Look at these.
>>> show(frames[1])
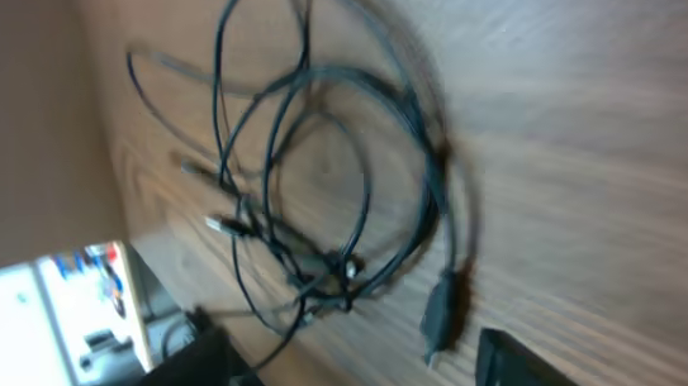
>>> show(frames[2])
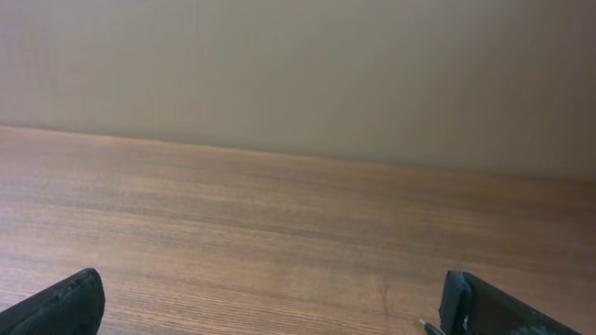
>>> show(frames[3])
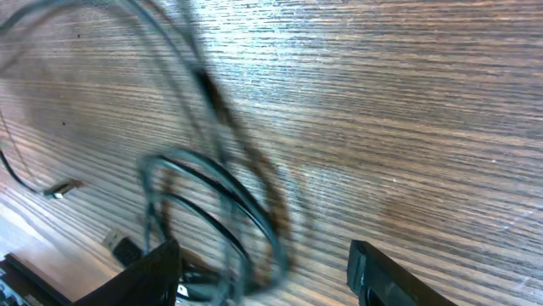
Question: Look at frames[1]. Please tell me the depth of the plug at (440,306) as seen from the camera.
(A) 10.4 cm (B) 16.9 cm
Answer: B

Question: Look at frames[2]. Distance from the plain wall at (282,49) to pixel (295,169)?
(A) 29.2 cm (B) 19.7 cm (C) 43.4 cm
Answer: B

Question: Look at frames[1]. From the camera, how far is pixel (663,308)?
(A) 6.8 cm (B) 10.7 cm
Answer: B

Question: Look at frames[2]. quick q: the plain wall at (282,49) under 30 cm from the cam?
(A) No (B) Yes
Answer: A

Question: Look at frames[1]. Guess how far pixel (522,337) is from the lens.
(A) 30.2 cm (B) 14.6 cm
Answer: B

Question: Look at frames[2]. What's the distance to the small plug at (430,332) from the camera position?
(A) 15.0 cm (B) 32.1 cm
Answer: B

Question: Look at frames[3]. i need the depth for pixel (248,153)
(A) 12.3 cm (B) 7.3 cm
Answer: A

